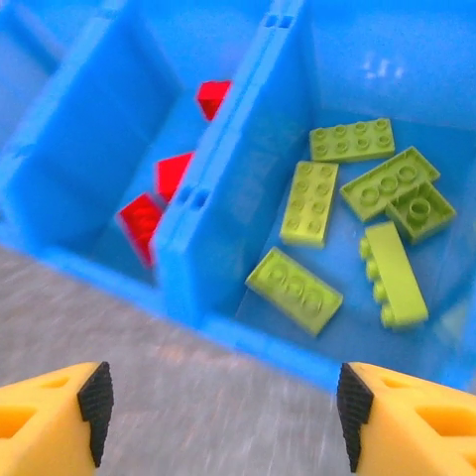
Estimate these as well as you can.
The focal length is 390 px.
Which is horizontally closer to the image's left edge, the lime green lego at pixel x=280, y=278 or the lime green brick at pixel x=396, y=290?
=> the lime green lego
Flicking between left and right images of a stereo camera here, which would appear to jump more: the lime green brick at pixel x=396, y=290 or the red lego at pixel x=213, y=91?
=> the lime green brick
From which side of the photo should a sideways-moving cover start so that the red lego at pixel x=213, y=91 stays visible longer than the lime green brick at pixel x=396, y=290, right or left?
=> right
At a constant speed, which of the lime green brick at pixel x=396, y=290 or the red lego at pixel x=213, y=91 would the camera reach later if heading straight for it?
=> the red lego
